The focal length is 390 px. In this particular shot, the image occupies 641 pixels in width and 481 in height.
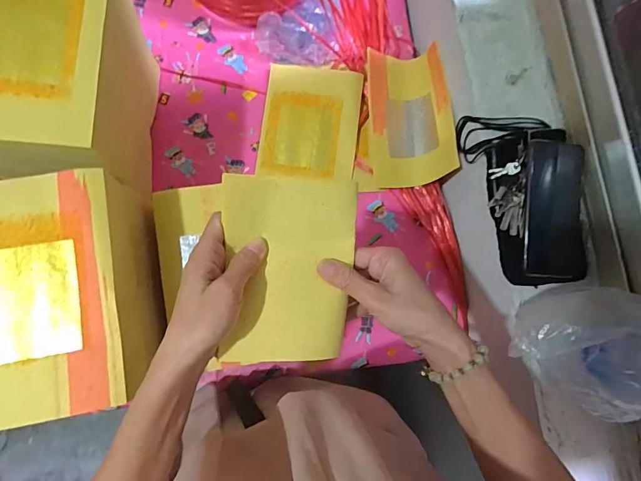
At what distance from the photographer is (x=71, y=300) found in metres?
0.377

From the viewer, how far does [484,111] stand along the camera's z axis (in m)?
0.552

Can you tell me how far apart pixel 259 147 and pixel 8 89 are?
343 mm

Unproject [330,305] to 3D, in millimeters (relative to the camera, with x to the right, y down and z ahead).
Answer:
(9, 58, 350)

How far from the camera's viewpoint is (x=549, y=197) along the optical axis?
1.858 ft

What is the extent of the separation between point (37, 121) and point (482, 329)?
2.064 feet

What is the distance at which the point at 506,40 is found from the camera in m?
0.576

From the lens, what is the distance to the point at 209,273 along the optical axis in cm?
30.9

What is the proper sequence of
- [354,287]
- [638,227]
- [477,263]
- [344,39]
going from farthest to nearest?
[344,39]
[477,263]
[638,227]
[354,287]

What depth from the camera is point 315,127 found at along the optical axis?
667 mm

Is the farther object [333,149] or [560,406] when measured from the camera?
[333,149]

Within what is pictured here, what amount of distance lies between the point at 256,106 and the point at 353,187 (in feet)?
1.291

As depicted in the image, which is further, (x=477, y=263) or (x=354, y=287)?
(x=477, y=263)

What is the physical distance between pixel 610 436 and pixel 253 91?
0.721m

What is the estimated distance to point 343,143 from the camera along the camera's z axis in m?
0.656

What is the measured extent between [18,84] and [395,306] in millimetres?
417

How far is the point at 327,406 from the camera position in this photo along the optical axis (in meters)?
0.331

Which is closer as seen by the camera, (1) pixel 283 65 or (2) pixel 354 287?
(2) pixel 354 287

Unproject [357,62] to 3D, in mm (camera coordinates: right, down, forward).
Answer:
(64, -305, 678)

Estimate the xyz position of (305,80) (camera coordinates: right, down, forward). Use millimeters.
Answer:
(-25, -272, 672)

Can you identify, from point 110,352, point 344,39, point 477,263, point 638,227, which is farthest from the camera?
point 344,39

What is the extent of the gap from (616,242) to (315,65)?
0.515 m

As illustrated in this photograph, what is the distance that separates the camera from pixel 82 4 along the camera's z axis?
0.410m
